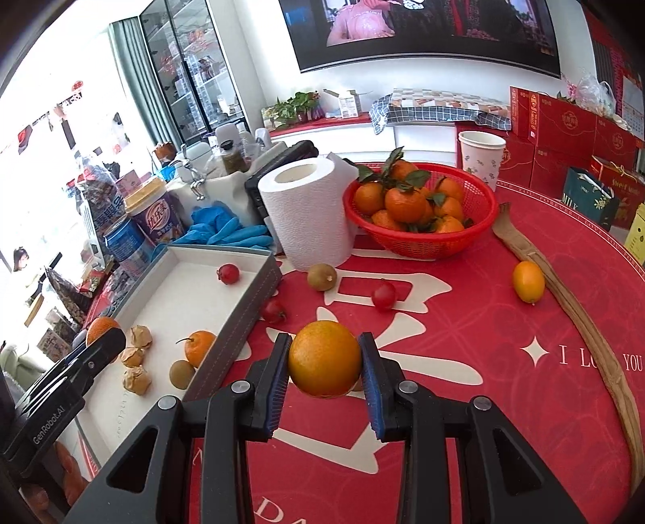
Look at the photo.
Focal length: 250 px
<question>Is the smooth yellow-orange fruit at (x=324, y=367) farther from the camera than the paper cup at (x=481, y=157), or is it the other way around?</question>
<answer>The paper cup.</answer>
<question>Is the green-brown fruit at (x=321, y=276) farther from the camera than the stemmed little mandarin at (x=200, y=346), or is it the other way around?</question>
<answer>The green-brown fruit.</answer>
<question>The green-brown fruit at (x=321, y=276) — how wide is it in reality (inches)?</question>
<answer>1.1 inches.</answer>
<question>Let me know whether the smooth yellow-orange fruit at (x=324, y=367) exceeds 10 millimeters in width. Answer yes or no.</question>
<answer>Yes.</answer>
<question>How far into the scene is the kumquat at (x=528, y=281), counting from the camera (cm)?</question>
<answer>15.9 centimeters.</answer>
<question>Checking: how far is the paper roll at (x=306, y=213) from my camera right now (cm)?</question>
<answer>21.5 centimeters.</answer>
